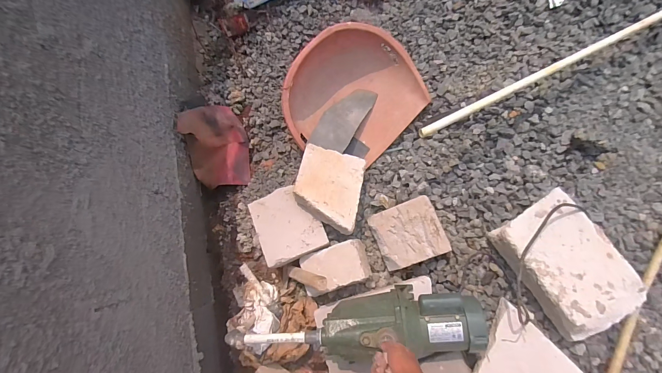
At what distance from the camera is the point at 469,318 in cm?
72.2

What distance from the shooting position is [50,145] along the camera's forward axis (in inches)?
23.00

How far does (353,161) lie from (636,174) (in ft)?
2.433

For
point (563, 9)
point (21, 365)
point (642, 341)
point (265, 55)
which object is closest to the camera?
point (21, 365)

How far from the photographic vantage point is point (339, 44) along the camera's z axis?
99.9cm

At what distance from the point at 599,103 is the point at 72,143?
1.262 meters

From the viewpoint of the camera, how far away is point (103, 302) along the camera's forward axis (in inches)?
24.92

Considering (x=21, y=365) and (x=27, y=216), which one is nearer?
(x=21, y=365)

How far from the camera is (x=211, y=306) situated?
3.622 feet

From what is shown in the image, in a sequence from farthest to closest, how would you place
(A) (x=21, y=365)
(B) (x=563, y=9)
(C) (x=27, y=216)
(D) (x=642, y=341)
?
(B) (x=563, y=9), (D) (x=642, y=341), (C) (x=27, y=216), (A) (x=21, y=365)

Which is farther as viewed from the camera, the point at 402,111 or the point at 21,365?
the point at 402,111

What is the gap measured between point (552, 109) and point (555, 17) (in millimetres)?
281

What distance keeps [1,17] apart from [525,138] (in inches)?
45.43

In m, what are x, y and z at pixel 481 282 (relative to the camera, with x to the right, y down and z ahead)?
(0.405, 0.259, 0.870)

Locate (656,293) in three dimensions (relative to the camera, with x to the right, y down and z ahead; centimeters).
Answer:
(82.1, 27.0, 81.4)

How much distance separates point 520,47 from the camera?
94.6 cm

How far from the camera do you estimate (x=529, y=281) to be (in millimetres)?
792

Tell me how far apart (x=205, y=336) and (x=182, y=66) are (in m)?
0.980

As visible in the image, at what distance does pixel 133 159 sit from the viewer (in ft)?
2.703

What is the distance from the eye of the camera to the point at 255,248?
1.043 metres

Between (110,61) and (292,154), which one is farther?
(292,154)

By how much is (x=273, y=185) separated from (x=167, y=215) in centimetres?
33.4

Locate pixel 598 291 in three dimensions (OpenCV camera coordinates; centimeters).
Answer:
(58.7, 23.1, 70.8)
